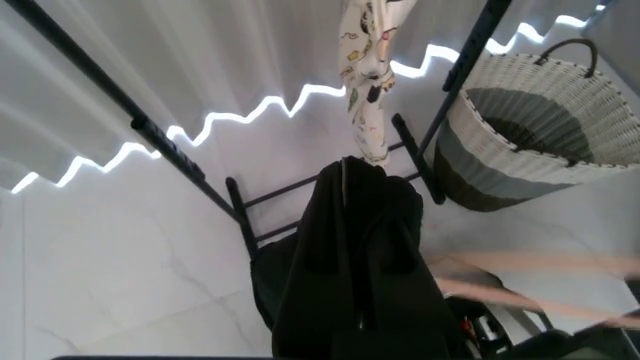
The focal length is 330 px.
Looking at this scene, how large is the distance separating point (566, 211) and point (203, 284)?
1362 mm

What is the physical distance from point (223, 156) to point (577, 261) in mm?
1372

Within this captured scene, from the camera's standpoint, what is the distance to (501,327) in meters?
0.872

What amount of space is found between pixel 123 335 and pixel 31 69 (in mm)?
879

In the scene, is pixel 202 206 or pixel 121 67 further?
pixel 202 206

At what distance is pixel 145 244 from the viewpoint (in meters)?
1.195

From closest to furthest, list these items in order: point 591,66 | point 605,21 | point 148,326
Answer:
point 591,66 < point 148,326 < point 605,21

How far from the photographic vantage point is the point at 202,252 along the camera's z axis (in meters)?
1.184

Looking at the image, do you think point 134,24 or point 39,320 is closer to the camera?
point 134,24

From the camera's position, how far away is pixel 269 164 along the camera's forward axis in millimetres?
1298

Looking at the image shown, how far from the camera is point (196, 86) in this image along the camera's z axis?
121.9 centimetres

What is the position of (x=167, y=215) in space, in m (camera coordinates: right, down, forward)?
(-0.576, 0.126, 1.233)

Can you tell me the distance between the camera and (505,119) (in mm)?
1151

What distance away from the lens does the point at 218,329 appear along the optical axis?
3.590ft

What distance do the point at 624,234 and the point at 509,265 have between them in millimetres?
449

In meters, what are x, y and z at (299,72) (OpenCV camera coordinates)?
(-0.080, -0.463, 1.361)

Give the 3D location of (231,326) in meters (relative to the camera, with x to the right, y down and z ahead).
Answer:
(-0.296, 0.490, 1.097)

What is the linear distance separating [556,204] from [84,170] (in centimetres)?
185.2

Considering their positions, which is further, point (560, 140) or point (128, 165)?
point (128, 165)

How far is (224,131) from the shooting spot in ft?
4.434

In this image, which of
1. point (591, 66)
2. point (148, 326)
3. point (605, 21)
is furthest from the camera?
point (605, 21)

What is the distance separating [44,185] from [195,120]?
2.105ft

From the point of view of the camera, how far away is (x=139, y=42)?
96.7 centimetres
